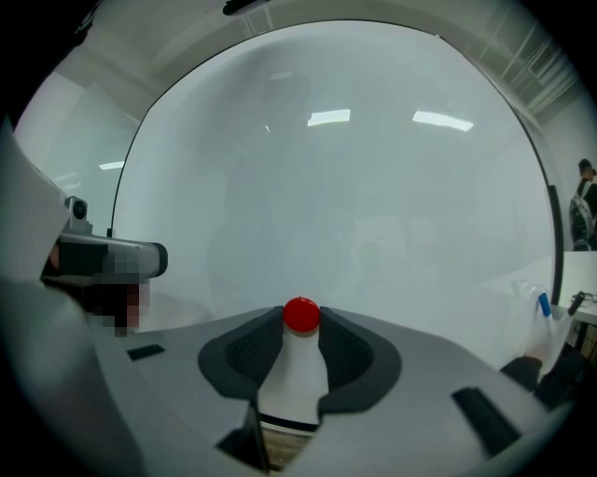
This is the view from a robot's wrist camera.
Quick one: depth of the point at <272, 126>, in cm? 13.9 cm.
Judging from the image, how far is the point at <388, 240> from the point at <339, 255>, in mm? 46 mm.
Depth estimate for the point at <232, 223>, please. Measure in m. 0.139 m.
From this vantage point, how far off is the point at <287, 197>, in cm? 13.1 cm.
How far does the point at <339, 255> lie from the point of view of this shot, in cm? 11.8 cm.
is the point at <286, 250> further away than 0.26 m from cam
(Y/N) N.
